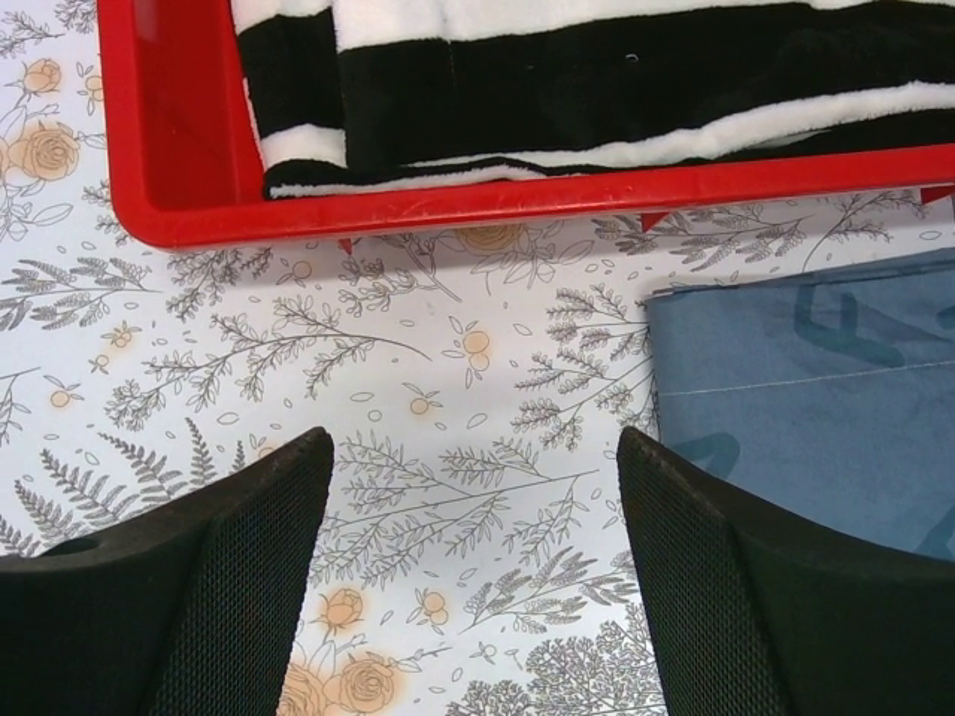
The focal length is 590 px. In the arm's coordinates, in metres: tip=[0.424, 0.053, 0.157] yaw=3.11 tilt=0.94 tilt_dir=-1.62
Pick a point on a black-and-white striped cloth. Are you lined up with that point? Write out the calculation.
Black-and-white striped cloth: at (376, 96)
Where the gripper would land if lowered vertically: (469, 421)
Gap right in the picture ≈ -0.040 m
Gap up in the picture ≈ 0.141 m
Picture right, in the arm's axes = (cos(yaw), sin(yaw)) = (cos(3.11), sin(3.11)) = (-1.000, 0.032)
Picture up, in the arm's axes = (-sin(yaw), cos(yaw)) = (-0.032, -1.000)
Move = gap right × picture right + gap up × picture up = -0.040 × (-1.000, 0.032) + 0.141 × (-0.032, -1.000) = (0.035, -0.142) m
New position = tip + move = (0.424, 0.053) + (0.035, -0.142) = (0.459, -0.089) m
Distance to move = √(0.035² + (-0.142)²) = 0.146 m
Lined up (within 0.02 m)? 0.146 ≥ 0.02, so no
